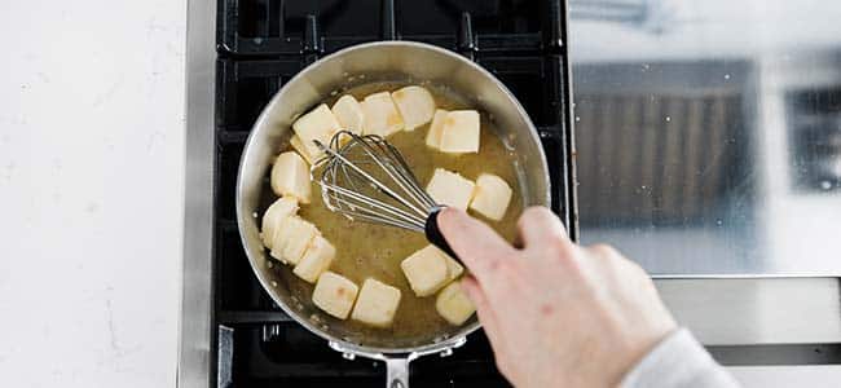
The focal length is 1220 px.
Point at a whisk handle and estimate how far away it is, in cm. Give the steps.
Position in the image: (436, 232)
Edges: (430, 211), (458, 260)
Apparent size = √((458 − 430)² + (260 − 211)²) = 56 px
Real size ≈ 3.6 cm
Distance from the camera = focal length × real size ÷ apparent size = 1220 × 3.6 ÷ 56 = 78.4 cm
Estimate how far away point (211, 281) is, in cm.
91.5
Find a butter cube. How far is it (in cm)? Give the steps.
Position in the image: (316, 128)
Edges: (307, 153), (326, 105)
Apparent size = √((326 − 307)² + (153 − 105)²) = 52 px
Real size ≈ 3.9 cm
Distance from the camera = focal length × real size ÷ apparent size = 1220 × 3.9 ÷ 52 = 91.5 cm
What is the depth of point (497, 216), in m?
0.921
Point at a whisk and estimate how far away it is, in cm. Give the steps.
Position in the image: (375, 185)
Edges: (316, 144), (457, 258)
Apparent size = √((457 − 316)² + (258 − 144)²) = 181 px
Real size ≈ 13.6 cm
Distance from the camera = focal length × real size ÷ apparent size = 1220 × 13.6 ÷ 181 = 91.7 cm
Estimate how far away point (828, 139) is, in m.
0.989
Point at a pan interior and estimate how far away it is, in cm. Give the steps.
Position in the image: (369, 80)
Edges: (276, 303), (467, 62)
Apparent size = √((467 − 276)² + (303 − 62)²) = 308 px
Real size ≈ 23.1 cm
Distance from the camera = focal length × real size ÷ apparent size = 1220 × 23.1 ÷ 308 = 91.5 cm
